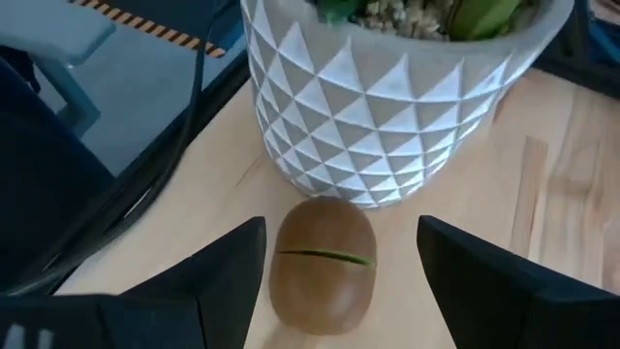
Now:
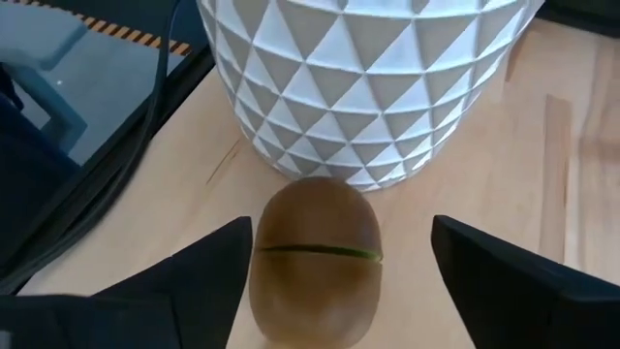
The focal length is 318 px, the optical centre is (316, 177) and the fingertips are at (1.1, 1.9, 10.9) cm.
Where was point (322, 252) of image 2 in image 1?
[328, 257]
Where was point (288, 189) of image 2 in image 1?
[303, 205]
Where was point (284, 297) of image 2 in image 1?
[296, 290]
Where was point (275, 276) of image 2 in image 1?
[290, 273]
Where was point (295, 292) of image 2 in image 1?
[306, 286]
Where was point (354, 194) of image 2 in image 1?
[358, 213]
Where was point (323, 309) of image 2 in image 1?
[330, 301]
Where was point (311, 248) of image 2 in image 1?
[319, 254]
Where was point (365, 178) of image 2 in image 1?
[367, 199]
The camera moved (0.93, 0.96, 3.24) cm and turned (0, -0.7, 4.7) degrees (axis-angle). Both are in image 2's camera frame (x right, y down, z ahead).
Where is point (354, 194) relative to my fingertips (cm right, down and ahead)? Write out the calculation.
Match in image 1: (358, 213)
Lens distortion: small, but there's too little parallax to triangulate reliably
Depth ≈ 12.3 cm
Right of the camera = (x - centre x) · depth / focal length = (354 - 316) · 12.3 / 318 = 1.5 cm
Down from the camera = (y - centre y) · depth / focal length = (194 - 177) · 12.3 / 318 = 0.7 cm
From the fingertips = (right, down, depth) - fingertips = (1.5, 0.7, 12.3) - (1.1, 1.9, 10.9) = (0.4, -1.2, 1.4) cm
Between the fingers? no
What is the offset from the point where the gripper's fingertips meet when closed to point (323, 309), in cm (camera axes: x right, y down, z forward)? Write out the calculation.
Match in image 1: (330, 301)
Lens distortion: small
Corrected for the turn = (330, 301) rotated by (0, 0.7, -4.7) degrees = (344, 299)
Disparity in x = 344 - 323 = 21 px
Pixels from centre = 344 - 316 = 28 px
Depth = (focal length · move right - pixels from centre · move ahead) / disparity = (318 · 0.93 - 28 · 3.24) / 21 = (295.74 - 90.72) / 21 = 205.02 / 21 = 9.8 cm
Right of the camera = (x - centre x) · depth / focal length = (323 - 316) · 9.8 / 318 = 0.2 cm
Down from the camera = (y - centre y) · depth / focal length = (309 - 177) · 9.8 / 318 = 4.1 cm
From the fingertips = (right, down, depth) - fingertips = (0.2, 4.1, 9.8) - (1.1, 1.9, 10.9) = (-0.9, 2.2, -1.1) cm
Between the fingers? maybe
